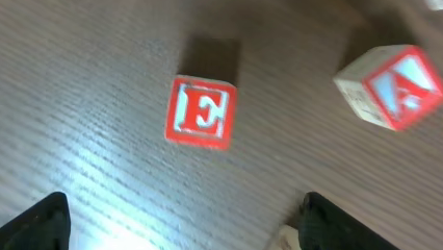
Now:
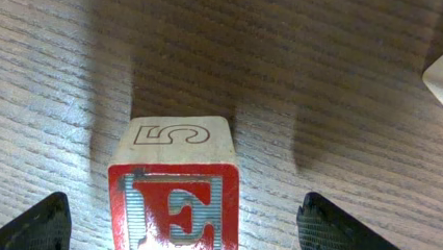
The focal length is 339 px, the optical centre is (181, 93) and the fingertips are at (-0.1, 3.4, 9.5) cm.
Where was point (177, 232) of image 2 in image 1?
[200, 121]
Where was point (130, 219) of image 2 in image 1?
[178, 110]
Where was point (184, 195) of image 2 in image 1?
[207, 100]
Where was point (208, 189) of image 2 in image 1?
[220, 98]
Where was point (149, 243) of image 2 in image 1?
[185, 125]
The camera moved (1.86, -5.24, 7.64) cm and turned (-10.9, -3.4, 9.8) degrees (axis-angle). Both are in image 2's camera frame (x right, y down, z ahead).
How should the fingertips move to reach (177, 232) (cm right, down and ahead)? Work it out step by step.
In image 1: (200, 121)
Lens distortion: small
Without the rotation = (200, 121) rotated by (10.9, 3.4, -9.8) degrees = (219, 51)
Disparity in y = 51 - 232 = -181 px
Pixels from centre = 51 - 93 = -42 px
Depth = (focal length * move down - pixels from centre * move ahead) / disparity = (339 * (-5.24) - (-42) * 7.64) / (-181) = (-1776.36 - (-320.88)) / (-181) = -1455.48 / (-181) = 8.0 cm
Right of the camera = (x - centre x) * depth / focal length = (177 - 181) * 8.0 / 339 = -0.1 cm
Down from the camera = (y - centre y) * depth / focal length = (232 - 93) * 8.0 / 339 = 3.3 cm
Offset = (right, down, depth) - fingertips = (-0.1, 3.3, 8.0) - (-0.1, 3.4, 9.5) = (0.0, -0.1, -1.5) cm
Would the fingertips close on that exact spot? yes
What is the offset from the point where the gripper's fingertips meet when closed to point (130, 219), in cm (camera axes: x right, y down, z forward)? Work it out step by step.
In image 1: (178, 110)
Lens distortion: small
Without the rotation = (178, 110) rotated by (10.9, 3.4, -9.8) degrees = (196, 44)
Disparity in y = 44 - 219 = -175 px
Pixels from centre = 44 - 93 = -49 px
Depth = (focal length * move down - pixels from centre * move ahead) / disparity = (339 * (-5.24) - (-49) * 7.64) / (-175) = (-1776.36 - (-374.36)) / (-175) = -1402 / (-175) = 8.0 cm
Right of the camera = (x - centre x) * depth / focal length = (130 - 181) * 8.0 / 339 = -1.2 cm
Down from the camera = (y - centre y) * depth / focal length = (219 - 93) * 8.0 / 339 = 3.0 cm
Offset = (right, down, depth) - fingertips = (-1.2, 3.0, 8.0) - (-0.1, 3.4, 9.5) = (-1.1, -0.4, -1.5) cm
Would the fingertips close on that exact spot? yes
